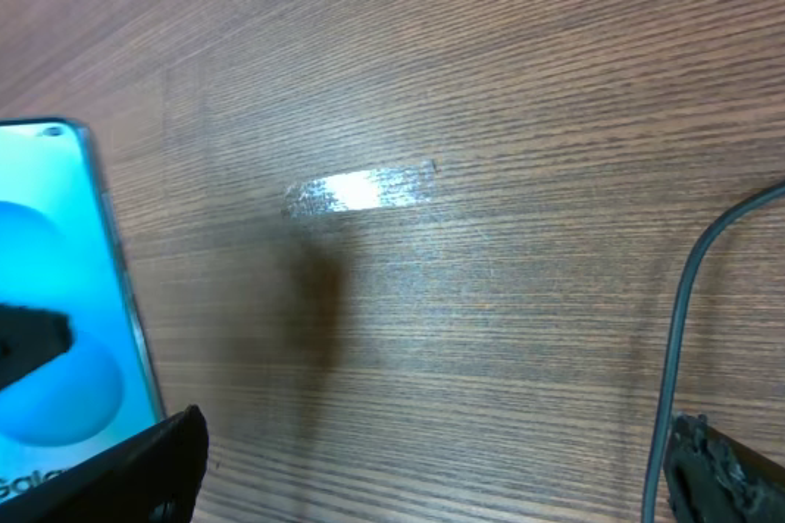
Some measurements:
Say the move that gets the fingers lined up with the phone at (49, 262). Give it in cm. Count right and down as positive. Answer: [-13.3, -0.5]
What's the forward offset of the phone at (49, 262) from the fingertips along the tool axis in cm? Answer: 7.4
